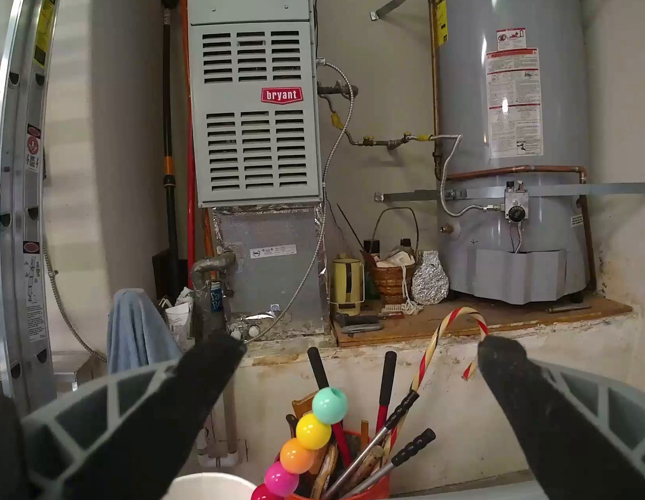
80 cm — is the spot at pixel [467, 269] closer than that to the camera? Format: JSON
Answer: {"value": false}
